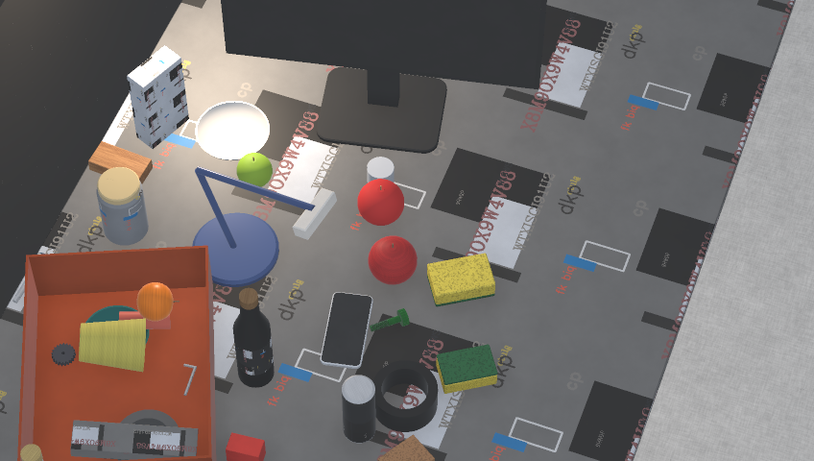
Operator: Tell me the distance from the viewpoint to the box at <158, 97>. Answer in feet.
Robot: 12.1
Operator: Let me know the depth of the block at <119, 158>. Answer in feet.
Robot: 12.3
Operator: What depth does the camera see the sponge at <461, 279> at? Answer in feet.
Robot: 11.8
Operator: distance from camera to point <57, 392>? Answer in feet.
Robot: 11.5
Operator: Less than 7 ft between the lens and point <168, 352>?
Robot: no
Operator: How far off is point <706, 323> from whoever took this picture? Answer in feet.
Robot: 15.3
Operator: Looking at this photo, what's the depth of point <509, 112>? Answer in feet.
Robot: 12.6
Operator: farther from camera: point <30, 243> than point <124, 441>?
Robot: yes
